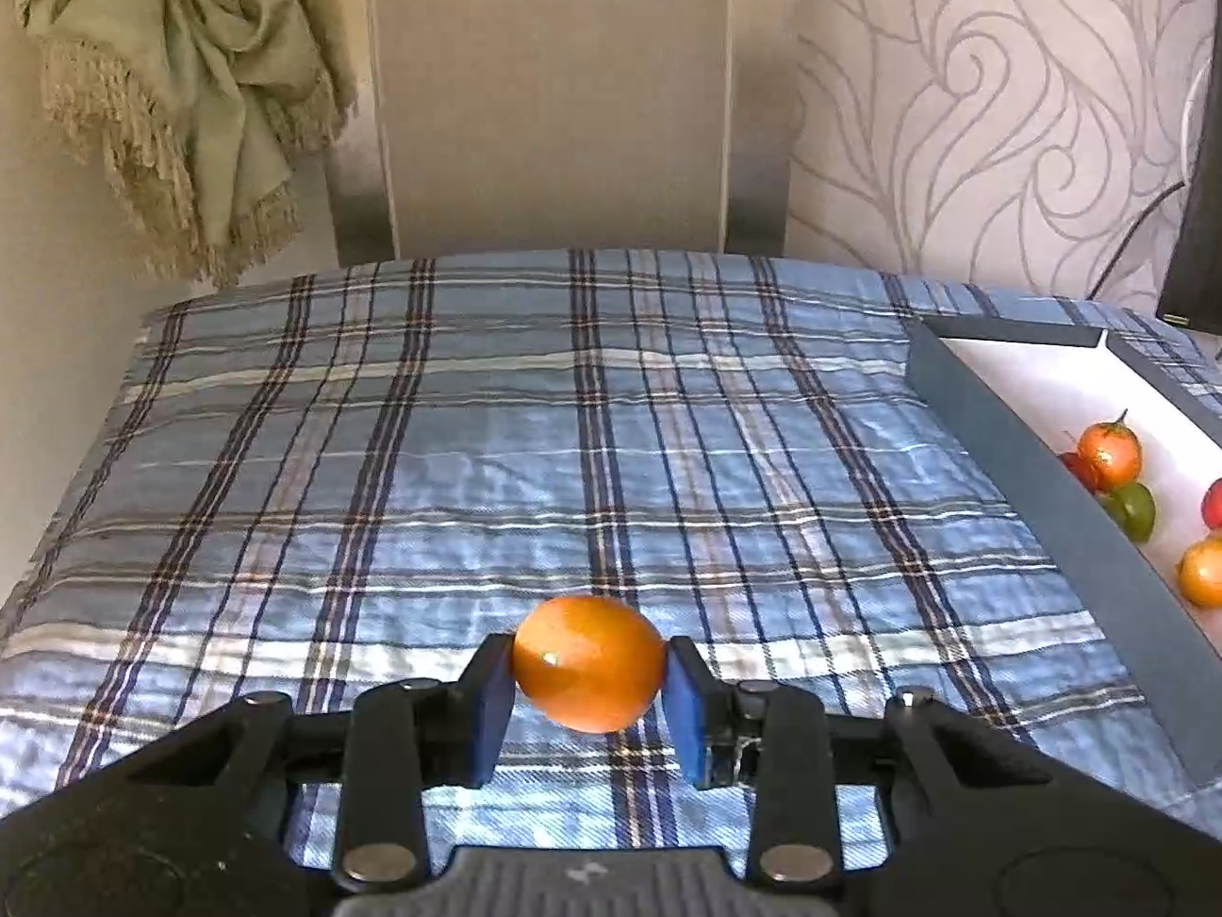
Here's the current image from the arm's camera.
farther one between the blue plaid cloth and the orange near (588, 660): The blue plaid cloth
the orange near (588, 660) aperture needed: 3.3 cm
